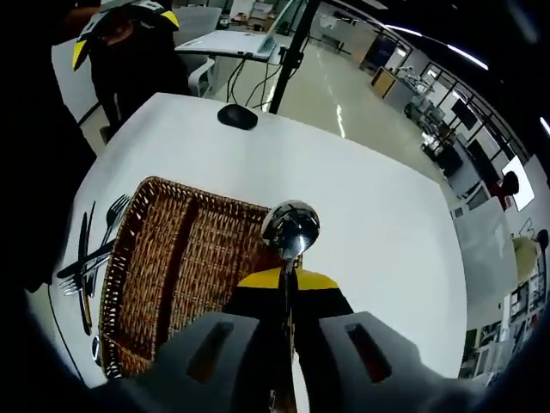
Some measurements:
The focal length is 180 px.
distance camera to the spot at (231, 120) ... 39.0 centimeters
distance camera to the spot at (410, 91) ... 325.4 centimeters
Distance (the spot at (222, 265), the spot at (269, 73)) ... 307.6 centimeters
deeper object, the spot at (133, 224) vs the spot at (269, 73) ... the spot at (269, 73)
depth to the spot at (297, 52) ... 46.6 centimeters
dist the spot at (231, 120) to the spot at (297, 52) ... 34.1 centimeters
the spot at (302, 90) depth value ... 245.4 centimeters
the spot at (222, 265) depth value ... 23.1 centimeters
